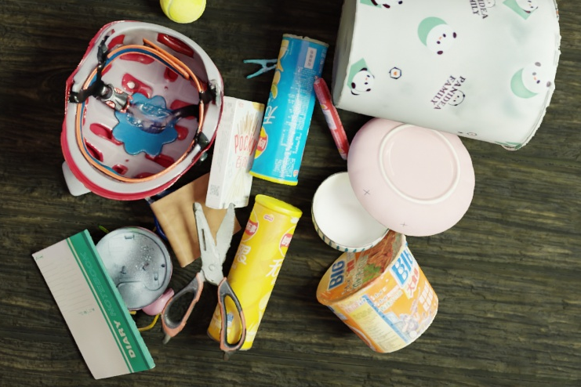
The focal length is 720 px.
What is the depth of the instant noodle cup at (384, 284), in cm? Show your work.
Endpoints: (346, 252), (397, 350)
Physical size ≈ 15.7 cm
Size in the image = √((397 - 346)² + (350 - 252)²) = 110 px
Distance = focal length × physical size / size in the image = 720 × 15.7 / 110 = 102.8 cm
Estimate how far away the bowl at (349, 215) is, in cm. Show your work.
Endpoints: (324, 179), (372, 247)
Physical size ≈ 12.0 cm
Size in the image = √((372 - 324)² + (247 - 179)²) = 83 px
Distance = focal length × physical size / size in the image = 720 × 12.0 / 83 = 104.1 cm
